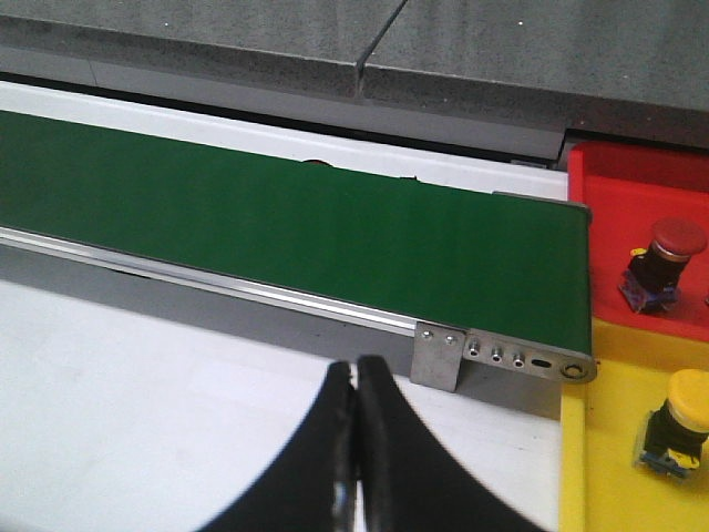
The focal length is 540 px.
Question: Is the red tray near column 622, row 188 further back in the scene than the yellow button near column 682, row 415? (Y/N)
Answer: Y

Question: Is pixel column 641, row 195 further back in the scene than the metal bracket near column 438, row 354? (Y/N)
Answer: Y

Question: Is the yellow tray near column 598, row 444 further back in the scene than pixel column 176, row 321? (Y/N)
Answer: N

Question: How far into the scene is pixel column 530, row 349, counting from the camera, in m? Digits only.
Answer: 0.343

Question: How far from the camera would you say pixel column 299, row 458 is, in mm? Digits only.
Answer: 77

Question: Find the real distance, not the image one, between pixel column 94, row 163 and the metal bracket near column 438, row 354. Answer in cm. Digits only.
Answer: 34.6

